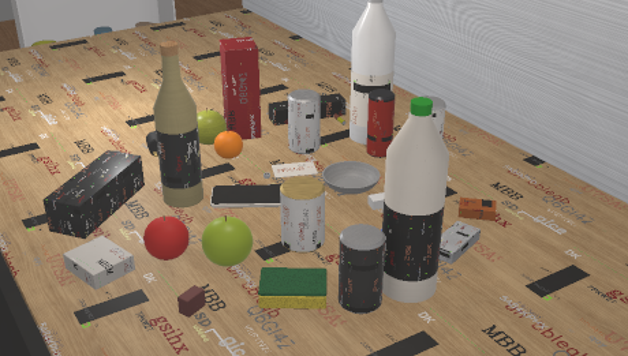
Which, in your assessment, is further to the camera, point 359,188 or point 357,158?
point 357,158

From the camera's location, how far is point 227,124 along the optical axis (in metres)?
1.67

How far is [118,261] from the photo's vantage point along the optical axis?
120.6cm

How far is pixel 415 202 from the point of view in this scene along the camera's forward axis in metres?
1.08

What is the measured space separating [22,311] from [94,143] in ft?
2.42

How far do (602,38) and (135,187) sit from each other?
0.89 m

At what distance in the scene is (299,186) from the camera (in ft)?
4.12

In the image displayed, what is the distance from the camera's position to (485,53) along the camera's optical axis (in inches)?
64.48

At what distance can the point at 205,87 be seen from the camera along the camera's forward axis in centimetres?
192.1

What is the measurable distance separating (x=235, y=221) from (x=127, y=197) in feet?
0.99

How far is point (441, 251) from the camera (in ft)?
4.12

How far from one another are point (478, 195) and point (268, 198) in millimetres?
394

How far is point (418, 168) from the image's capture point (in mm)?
1053

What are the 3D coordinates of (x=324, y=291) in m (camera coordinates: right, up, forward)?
(0.015, -0.169, 1.139)

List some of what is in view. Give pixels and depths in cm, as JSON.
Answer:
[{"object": "can", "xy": [380, 122], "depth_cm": 154.2}, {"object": "box", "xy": [98, 262], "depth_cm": 120.3}]

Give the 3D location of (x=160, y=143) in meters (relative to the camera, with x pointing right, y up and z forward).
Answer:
(-0.273, 0.060, 1.357)
